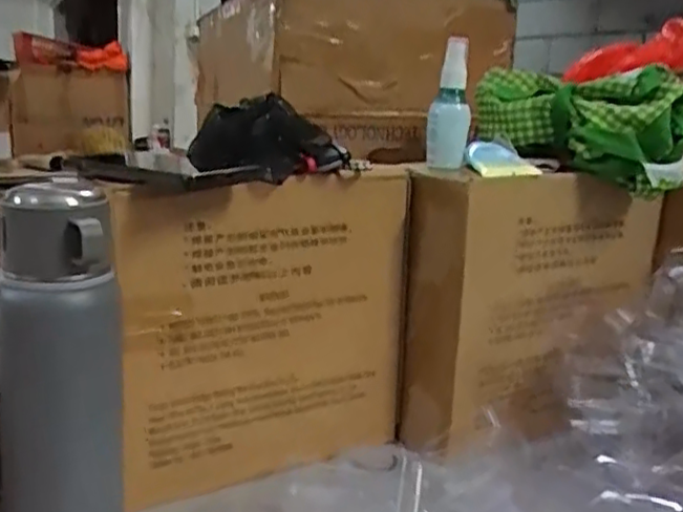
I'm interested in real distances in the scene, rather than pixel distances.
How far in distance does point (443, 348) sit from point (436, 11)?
0.42 m

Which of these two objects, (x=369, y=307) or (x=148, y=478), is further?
(x=369, y=307)

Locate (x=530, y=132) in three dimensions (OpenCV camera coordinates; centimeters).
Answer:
(19.2, -12.6, 73.5)

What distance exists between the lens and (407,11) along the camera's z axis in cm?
83.0

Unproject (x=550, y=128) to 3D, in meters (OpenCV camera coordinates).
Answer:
(0.210, -0.129, 0.728)

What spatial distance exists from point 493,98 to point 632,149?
16.4cm

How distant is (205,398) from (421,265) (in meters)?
0.24

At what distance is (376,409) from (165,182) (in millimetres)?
303

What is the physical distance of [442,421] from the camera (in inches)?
25.41

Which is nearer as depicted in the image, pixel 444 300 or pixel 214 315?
pixel 214 315

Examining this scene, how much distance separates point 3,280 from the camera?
0.45 meters

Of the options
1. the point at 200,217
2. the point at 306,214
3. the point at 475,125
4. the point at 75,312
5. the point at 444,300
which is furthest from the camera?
the point at 475,125

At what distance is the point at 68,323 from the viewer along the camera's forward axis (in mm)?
453

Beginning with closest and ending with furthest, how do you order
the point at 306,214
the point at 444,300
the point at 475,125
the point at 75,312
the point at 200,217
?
the point at 75,312 → the point at 200,217 → the point at 306,214 → the point at 444,300 → the point at 475,125

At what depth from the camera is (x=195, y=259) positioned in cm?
56.5

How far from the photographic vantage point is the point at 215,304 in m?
0.59

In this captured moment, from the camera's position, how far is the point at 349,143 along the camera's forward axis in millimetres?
866

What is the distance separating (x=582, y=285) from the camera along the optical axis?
0.73m

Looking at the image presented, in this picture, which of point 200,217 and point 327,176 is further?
point 327,176

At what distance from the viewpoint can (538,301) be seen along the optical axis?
0.69 metres

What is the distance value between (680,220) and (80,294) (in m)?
0.63

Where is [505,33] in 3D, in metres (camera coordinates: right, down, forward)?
(0.203, -0.278, 0.892)

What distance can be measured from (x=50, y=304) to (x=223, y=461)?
0.25 m
